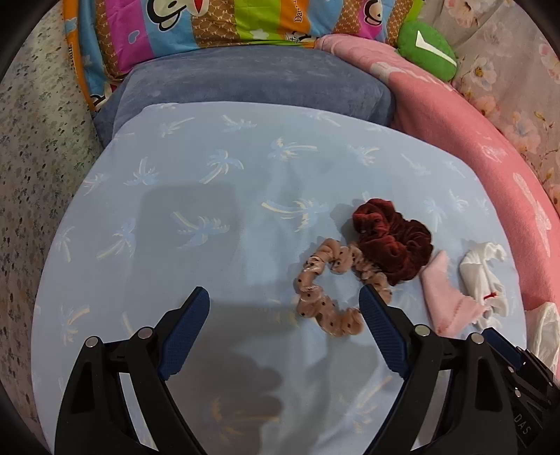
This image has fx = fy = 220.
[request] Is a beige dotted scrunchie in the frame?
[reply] Yes.
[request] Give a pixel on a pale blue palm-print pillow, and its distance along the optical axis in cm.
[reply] (x=196, y=196), 18.4 cm
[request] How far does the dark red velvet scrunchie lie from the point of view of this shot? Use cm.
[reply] 14.7 cm.
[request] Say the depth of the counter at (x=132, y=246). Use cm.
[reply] I can't see the counter here.
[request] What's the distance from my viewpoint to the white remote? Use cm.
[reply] I can't find the white remote in this picture.
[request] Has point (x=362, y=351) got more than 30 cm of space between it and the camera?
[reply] No.
